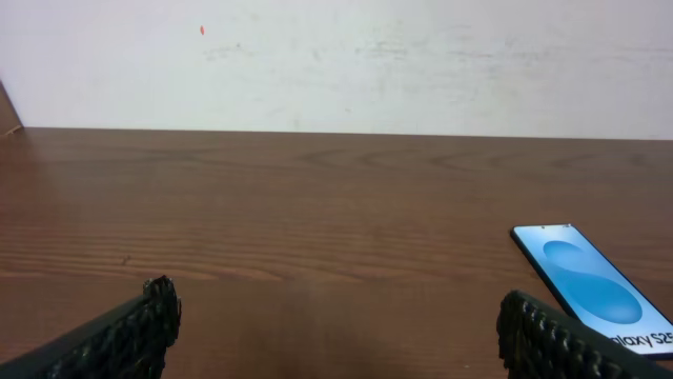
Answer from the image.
The left/right gap between the gripper fingers and the phone located at (599, 298) measures 231mm to the right.
The forward offset of the phone located at (599, 298) from the gripper's fingertips along the gripper's axis is 156mm.
